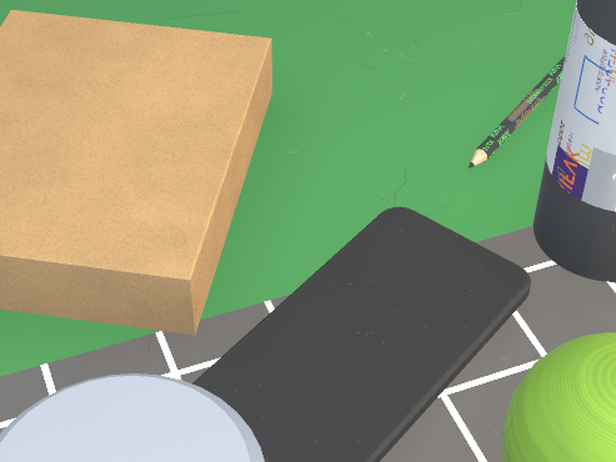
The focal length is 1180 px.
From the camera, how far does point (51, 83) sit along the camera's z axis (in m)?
0.535

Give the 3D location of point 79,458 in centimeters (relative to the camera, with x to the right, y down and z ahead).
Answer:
(-5.7, 5.7, 29.7)

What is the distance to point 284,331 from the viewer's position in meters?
0.463

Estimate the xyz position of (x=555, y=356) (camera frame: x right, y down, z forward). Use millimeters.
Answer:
(82, 41, 388)

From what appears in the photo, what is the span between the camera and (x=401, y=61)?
0.607 metres

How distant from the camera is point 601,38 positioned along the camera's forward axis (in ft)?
1.389

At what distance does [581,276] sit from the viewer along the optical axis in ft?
1.631

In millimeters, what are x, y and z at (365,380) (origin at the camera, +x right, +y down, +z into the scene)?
(22, 56, 446)

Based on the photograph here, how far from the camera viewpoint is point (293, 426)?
0.430m

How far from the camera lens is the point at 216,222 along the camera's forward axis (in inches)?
19.13

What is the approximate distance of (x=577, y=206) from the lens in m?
0.475

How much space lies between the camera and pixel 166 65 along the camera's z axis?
1.789ft
